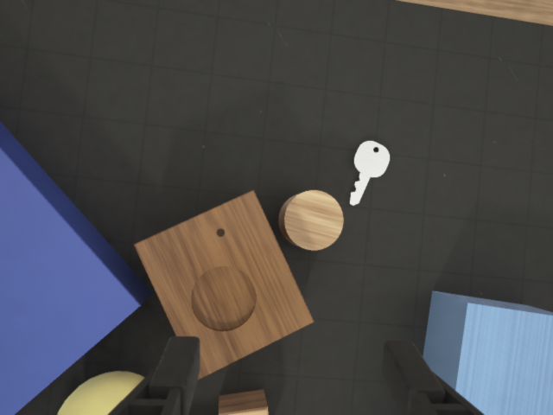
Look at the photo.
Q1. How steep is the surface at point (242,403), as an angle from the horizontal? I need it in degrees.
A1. 90

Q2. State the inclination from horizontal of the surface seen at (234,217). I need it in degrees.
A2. 0

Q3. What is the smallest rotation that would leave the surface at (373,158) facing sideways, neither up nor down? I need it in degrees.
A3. 90

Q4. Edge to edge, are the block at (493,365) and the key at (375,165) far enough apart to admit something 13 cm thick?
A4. no

